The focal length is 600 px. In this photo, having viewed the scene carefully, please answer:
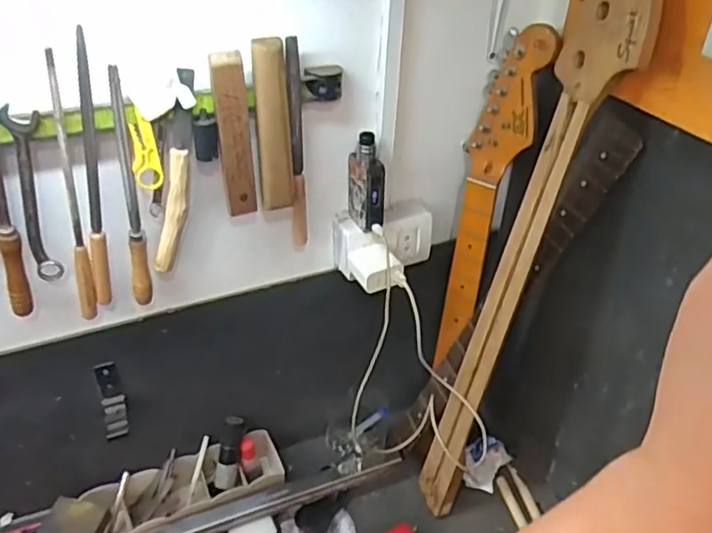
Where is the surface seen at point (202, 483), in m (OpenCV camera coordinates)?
(-0.229, 0.323, 0.887)

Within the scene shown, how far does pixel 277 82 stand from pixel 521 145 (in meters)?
0.310

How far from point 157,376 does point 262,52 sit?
451 millimetres

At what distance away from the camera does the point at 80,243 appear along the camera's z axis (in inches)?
24.01

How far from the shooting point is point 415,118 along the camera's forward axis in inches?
29.41

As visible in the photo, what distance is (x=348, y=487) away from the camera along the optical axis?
0.895m

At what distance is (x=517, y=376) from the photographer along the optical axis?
922mm

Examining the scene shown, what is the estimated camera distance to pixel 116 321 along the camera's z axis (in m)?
0.709

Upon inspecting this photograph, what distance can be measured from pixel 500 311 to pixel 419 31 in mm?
339

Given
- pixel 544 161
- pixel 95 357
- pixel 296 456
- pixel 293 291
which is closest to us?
pixel 544 161

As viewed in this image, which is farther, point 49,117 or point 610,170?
point 610,170

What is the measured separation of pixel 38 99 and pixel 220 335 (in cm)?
38.4

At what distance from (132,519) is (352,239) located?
1.728ft

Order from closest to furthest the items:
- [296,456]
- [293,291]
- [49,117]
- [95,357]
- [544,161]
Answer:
[49,117], [544,161], [95,357], [293,291], [296,456]

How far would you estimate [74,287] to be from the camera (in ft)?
2.113

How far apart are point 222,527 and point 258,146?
21.05 inches

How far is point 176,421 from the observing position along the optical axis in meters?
0.847

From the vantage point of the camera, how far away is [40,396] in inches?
28.75

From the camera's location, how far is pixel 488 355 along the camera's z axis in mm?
739

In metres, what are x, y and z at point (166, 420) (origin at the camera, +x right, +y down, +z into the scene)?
(-0.267, 0.217, 0.839)

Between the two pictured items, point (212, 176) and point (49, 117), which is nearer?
point (49, 117)

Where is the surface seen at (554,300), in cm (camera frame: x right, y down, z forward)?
(28.6, 4.9, 85.9)

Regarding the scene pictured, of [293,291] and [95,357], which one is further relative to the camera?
[293,291]
